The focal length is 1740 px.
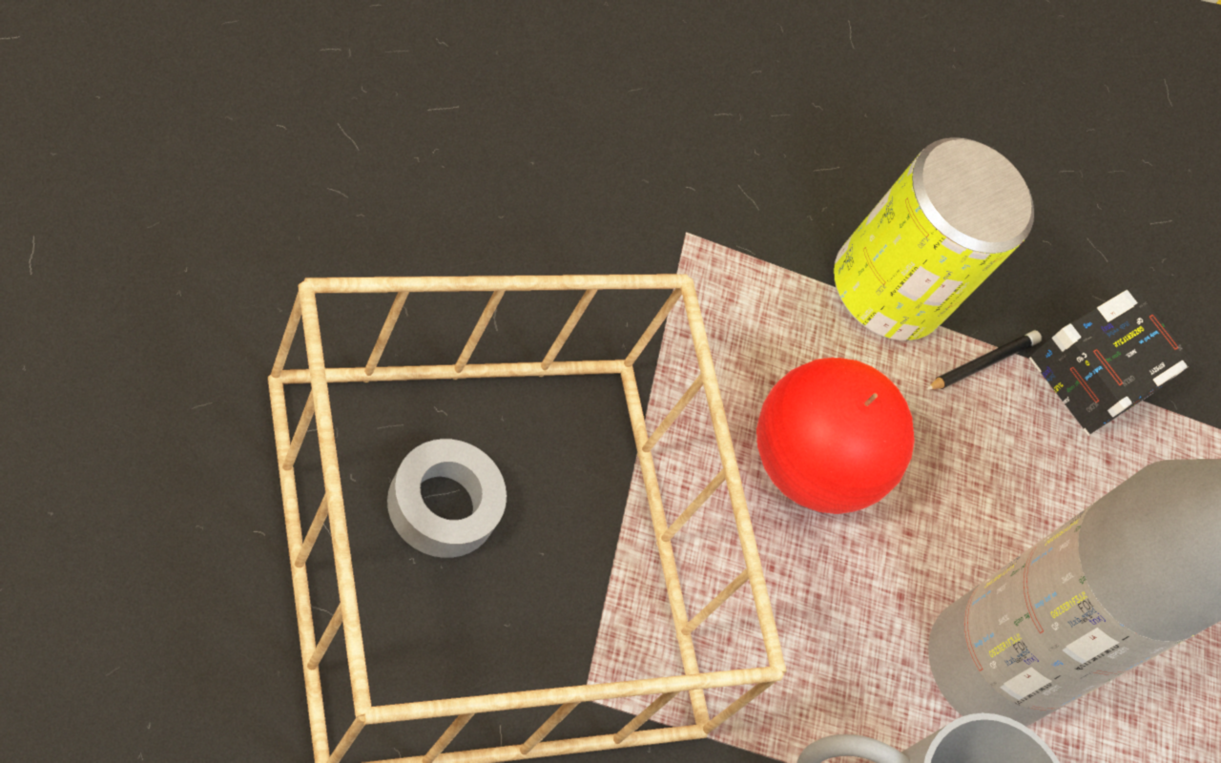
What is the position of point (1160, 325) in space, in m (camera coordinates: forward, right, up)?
(1.044, 0.330, 0.033)

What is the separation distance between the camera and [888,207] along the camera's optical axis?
3.175ft

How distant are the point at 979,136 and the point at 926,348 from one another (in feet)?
0.576

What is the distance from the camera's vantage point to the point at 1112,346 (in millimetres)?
1024

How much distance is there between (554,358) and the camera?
0.921 meters

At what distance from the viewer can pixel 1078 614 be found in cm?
81.6

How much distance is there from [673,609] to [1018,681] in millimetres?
177

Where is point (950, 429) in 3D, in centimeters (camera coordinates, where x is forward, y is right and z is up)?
(100.9, 19.7, -2.8)

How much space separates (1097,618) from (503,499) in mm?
292

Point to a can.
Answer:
(933, 238)

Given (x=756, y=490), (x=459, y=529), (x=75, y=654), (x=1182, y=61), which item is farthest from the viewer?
(x=1182, y=61)

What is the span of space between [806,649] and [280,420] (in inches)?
11.69

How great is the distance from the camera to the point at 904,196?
0.949m

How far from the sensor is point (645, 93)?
105.2 cm

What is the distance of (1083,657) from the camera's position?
2.733ft

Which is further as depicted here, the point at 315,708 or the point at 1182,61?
the point at 1182,61

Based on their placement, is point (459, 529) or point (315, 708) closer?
point (315, 708)

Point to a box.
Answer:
(1110, 360)

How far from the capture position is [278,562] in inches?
33.27
